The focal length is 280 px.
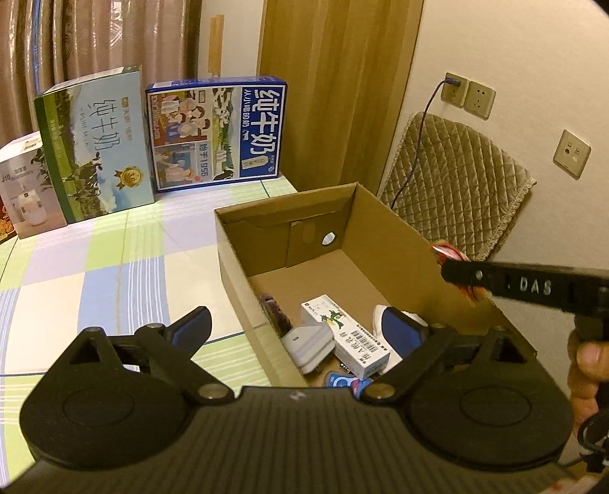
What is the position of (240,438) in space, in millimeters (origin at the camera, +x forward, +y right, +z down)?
(45, -11, 39)

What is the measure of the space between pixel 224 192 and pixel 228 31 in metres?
0.550

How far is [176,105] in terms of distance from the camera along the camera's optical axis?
457 mm

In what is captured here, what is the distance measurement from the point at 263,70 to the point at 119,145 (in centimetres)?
35.9

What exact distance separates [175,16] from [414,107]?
1.116 metres

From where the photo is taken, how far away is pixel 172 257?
0.426 meters

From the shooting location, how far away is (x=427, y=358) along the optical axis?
72mm

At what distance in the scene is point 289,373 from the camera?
0.196 meters

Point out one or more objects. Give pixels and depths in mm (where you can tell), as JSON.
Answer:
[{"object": "red snack packet", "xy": [448, 252], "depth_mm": 209}, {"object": "white medicine carton", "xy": [345, 334], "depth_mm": 302}, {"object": "open cardboard box", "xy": [383, 243], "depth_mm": 387}, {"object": "quilted chair", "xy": [456, 179], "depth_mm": 664}, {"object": "white appliance box", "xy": [23, 186]}]

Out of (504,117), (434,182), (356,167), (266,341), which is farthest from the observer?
(356,167)

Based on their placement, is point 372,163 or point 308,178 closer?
point 308,178

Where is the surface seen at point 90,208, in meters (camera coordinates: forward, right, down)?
(0.451, -0.409, -0.064)

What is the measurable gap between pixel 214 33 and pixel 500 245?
1103 millimetres

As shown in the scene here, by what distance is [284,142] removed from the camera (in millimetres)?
718

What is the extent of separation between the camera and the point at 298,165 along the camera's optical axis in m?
0.787

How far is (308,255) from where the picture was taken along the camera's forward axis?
1.469 feet

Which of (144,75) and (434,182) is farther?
(144,75)

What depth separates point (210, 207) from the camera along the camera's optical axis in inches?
21.14
